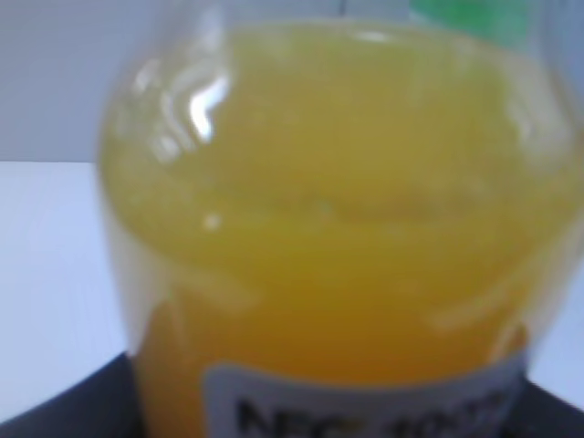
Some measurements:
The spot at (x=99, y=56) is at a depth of 0.333 metres.
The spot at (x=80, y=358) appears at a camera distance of 0.215 metres.
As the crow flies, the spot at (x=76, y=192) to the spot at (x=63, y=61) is 0.097 metres.
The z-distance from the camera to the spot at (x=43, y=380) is 0.203 metres.
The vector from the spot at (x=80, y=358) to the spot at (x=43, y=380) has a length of 0.018 metres.
